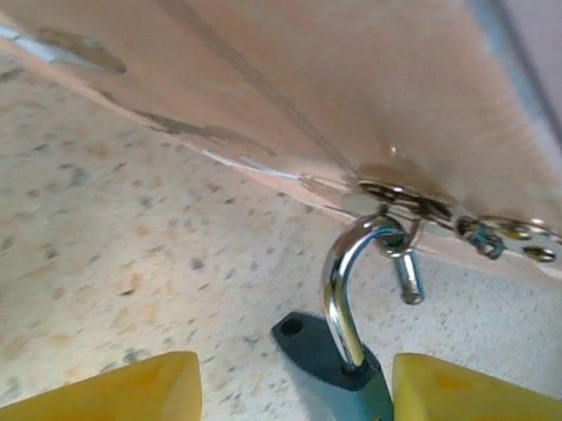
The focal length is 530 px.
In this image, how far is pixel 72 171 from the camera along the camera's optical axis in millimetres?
103

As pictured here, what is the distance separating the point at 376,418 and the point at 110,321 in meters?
0.060

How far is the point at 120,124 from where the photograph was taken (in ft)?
0.356

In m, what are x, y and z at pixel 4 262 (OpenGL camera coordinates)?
(-0.050, -0.009, -0.097)

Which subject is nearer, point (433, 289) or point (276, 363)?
point (276, 363)

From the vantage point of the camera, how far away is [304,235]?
164 mm

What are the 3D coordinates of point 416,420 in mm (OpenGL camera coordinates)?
(19, -30, -76)

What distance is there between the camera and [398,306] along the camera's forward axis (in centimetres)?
22.4

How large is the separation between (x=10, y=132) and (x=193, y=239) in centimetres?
5.0

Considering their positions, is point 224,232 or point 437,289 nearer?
point 224,232

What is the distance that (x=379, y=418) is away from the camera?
96 mm

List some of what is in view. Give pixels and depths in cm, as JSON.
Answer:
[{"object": "padlock", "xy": [348, 397], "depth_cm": 9.4}, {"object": "speckled tabletop", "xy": [15, 201], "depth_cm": 9.6}]

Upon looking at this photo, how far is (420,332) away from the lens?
247 millimetres

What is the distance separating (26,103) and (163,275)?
0.050m

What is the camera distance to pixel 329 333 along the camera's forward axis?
102 millimetres

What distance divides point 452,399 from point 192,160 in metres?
0.078

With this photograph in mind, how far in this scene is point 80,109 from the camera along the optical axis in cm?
10.2

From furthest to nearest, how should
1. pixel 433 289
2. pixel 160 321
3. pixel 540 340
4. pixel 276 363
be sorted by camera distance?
pixel 540 340 → pixel 433 289 → pixel 276 363 → pixel 160 321
